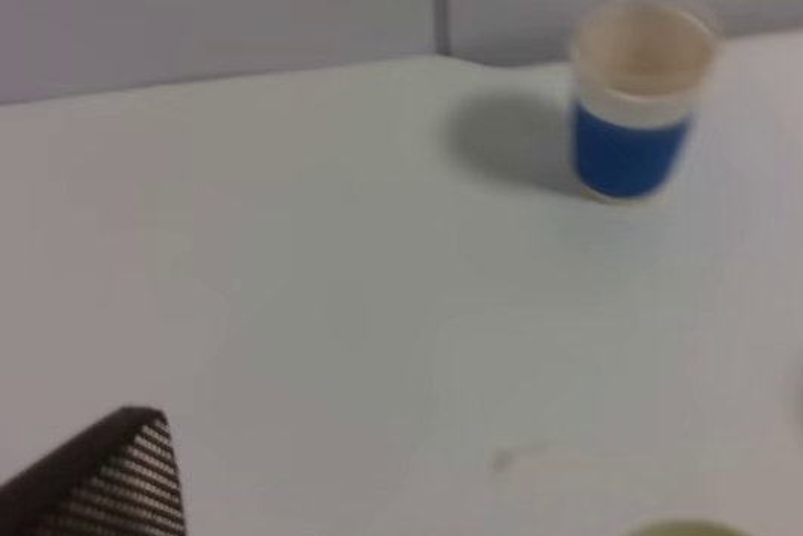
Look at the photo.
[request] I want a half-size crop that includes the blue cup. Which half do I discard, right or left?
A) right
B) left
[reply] B
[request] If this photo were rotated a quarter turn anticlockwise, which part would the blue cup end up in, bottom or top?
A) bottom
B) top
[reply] B
